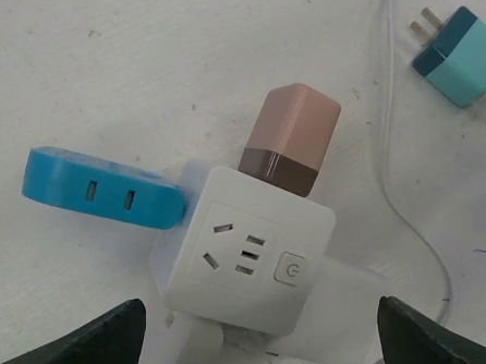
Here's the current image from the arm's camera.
From the camera's view, which side of the white cube socket near (x=239, y=264) should I push, right or left, to slide it toward the blue plug near (x=64, y=179)?
=> right
If the blue plug near (x=64, y=179) were pushed toward the right edge of the photo, would it get horizontally farther from the white cube socket near (x=239, y=264)?
=> no
